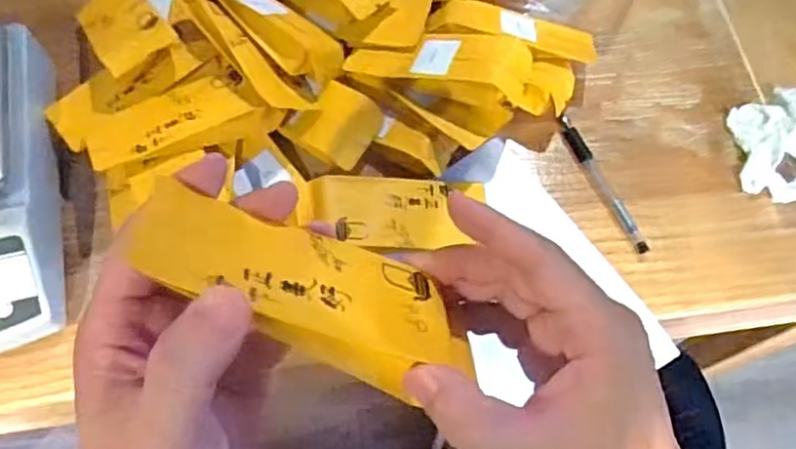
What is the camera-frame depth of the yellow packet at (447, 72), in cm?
50.5
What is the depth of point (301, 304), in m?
0.246
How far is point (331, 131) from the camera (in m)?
0.486
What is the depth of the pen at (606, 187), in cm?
51.5
